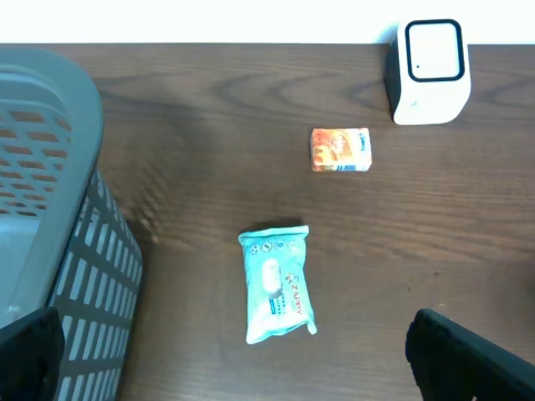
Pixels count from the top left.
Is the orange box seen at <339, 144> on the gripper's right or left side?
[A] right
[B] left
A
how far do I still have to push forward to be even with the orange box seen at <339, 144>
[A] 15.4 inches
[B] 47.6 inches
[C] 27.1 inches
A
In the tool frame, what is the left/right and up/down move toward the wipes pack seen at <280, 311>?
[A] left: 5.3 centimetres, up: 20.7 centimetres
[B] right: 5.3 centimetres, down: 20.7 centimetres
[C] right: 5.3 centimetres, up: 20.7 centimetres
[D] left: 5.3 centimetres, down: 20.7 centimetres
B
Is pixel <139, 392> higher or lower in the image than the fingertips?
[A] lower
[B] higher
A
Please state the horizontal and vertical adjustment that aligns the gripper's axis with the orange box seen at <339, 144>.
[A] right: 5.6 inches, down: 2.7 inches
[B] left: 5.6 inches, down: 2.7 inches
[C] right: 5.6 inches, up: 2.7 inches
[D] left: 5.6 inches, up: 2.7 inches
A
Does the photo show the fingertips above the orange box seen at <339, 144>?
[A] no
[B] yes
A
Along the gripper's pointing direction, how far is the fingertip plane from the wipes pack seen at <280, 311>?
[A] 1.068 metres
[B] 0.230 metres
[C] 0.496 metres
B
